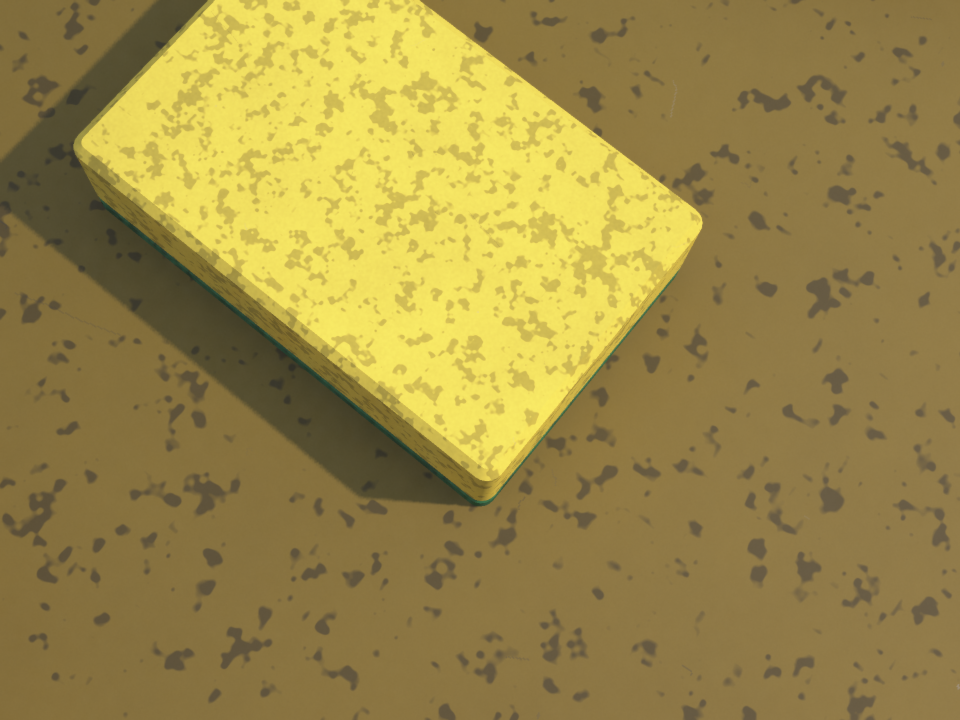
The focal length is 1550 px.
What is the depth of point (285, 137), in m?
0.318
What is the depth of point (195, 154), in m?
0.316
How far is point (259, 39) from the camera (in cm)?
32.3
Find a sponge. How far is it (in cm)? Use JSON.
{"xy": [392, 217], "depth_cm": 31.4}
